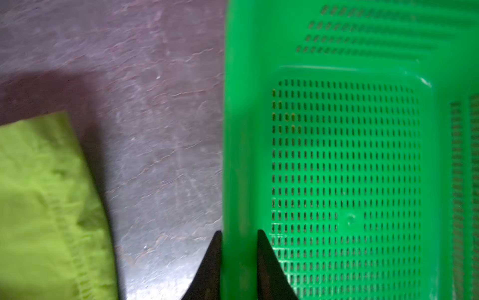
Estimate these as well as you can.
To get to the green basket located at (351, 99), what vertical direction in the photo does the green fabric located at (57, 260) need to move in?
up
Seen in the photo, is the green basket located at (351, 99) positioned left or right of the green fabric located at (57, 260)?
right
